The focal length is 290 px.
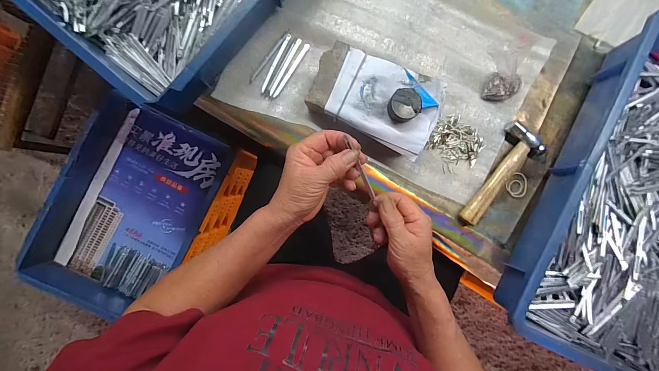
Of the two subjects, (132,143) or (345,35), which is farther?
(132,143)

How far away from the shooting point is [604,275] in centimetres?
36.9

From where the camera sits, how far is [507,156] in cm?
41.1

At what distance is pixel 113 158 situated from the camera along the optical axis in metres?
0.64

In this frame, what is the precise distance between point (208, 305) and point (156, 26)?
33.9 centimetres

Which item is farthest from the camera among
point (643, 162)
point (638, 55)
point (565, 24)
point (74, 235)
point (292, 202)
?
point (74, 235)

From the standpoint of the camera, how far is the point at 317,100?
37.1cm

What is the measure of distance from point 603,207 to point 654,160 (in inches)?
3.90

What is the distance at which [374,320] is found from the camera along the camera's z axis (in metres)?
0.32

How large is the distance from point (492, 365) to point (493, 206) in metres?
0.77

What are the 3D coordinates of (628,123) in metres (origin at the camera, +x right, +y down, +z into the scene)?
(0.401, -0.083, 0.391)

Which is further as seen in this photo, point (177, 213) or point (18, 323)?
point (18, 323)

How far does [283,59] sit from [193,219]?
1.384 ft

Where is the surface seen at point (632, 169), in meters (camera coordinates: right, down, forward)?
(0.396, -0.020, 0.382)

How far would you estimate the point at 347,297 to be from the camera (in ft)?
1.11

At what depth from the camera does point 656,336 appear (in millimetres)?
365

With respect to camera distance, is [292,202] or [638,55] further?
[638,55]

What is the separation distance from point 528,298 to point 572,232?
11.4 cm

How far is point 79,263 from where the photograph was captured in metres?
0.63

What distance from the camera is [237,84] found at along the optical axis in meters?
0.40

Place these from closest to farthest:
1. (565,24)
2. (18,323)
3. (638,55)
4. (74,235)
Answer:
(638,55), (565,24), (74,235), (18,323)

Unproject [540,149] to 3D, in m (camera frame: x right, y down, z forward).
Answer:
(0.293, -0.050, 0.406)

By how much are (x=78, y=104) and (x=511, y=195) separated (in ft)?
3.84
